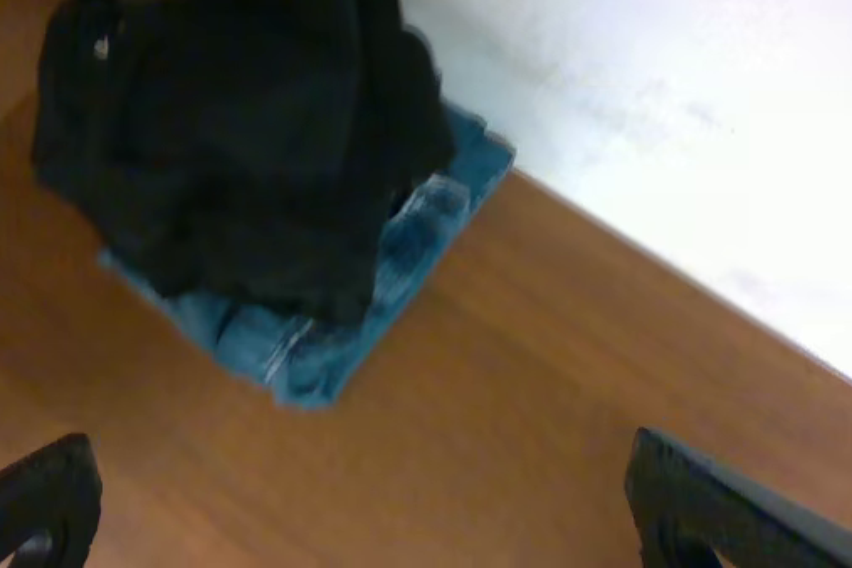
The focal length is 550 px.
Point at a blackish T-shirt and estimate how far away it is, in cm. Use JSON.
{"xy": [241, 131], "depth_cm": 28.0}
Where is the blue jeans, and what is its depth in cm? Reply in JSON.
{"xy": [399, 276], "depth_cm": 44.3}
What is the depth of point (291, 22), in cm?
32.9
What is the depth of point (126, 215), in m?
0.302
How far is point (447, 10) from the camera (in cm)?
42.7
